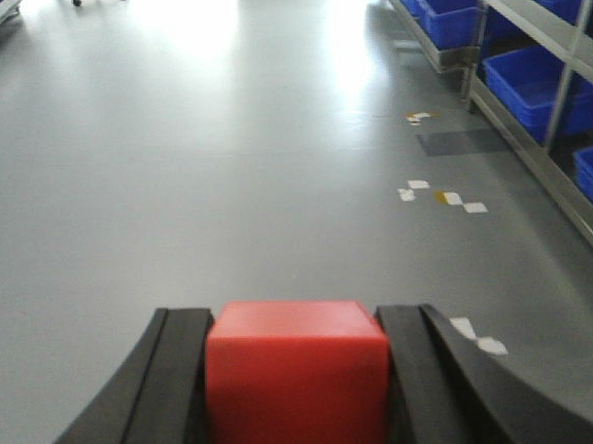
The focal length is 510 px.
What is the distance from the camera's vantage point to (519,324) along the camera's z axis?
136.2cm

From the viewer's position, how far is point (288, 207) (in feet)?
5.819

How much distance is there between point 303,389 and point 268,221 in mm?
1627

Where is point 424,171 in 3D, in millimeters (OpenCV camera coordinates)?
(483, -193, 1912)

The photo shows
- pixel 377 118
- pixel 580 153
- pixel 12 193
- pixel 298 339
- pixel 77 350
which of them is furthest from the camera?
pixel 377 118

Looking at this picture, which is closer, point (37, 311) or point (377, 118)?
point (37, 311)

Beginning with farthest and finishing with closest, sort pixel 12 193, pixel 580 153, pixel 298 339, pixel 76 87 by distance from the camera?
pixel 76 87 > pixel 12 193 > pixel 580 153 > pixel 298 339

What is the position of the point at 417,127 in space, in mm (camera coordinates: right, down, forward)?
(516, -403, 2159)

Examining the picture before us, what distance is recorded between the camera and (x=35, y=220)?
1.764 m

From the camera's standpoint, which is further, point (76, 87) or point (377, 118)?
point (76, 87)

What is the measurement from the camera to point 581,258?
153.5 cm

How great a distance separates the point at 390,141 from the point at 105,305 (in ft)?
4.146

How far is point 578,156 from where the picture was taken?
1445 millimetres

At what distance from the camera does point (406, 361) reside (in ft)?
0.313

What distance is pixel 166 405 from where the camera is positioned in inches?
3.35

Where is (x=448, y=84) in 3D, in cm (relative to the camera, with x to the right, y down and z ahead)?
(74.0, -67.1, 246.6)

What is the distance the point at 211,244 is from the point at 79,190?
0.619 metres

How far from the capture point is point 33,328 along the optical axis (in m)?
1.401

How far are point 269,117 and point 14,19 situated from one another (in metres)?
2.375

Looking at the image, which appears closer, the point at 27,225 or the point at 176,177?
the point at 27,225

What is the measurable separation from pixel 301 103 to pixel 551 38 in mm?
1122

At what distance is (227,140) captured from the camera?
84.38 inches

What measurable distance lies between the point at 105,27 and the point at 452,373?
368.6 cm
